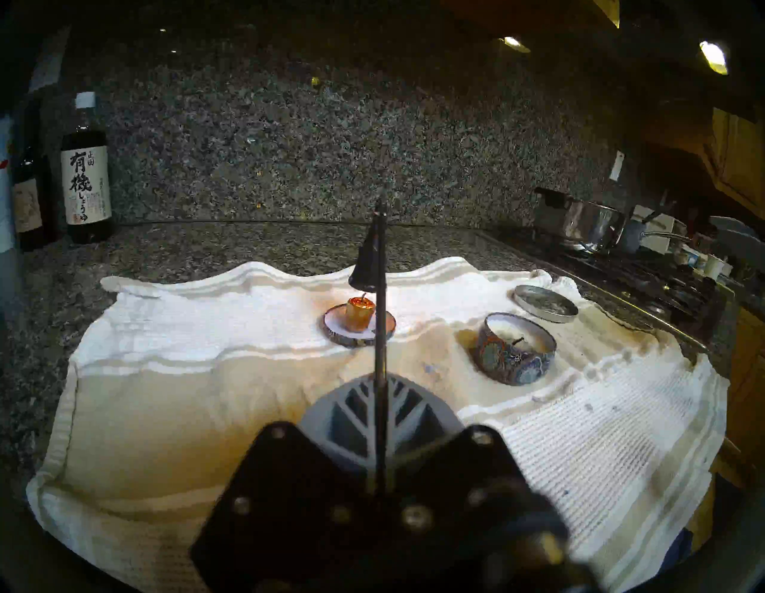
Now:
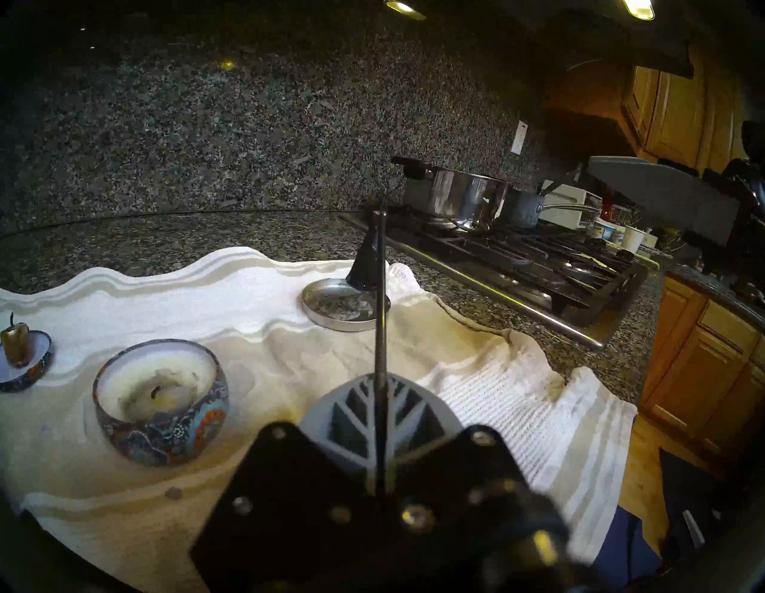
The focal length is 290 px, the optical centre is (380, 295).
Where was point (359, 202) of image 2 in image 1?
[486, 221]
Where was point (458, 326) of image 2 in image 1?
[618, 326]
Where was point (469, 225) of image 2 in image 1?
[595, 248]
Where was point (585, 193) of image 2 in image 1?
[673, 220]
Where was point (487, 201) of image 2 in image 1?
[612, 229]
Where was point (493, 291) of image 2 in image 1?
[628, 304]
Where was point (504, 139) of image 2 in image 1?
[605, 168]
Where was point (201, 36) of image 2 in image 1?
[390, 74]
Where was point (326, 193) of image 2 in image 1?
[463, 212]
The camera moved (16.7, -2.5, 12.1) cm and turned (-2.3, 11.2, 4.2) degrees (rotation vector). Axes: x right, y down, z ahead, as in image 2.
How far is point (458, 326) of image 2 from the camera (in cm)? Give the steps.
In image 1: (618, 326)
Lens distortion: too large to triangulate
Depth: about 28.1 cm
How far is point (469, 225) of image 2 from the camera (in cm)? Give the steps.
In image 1: (595, 248)
Lens distortion: too large to triangulate
Depth: about 53.2 cm
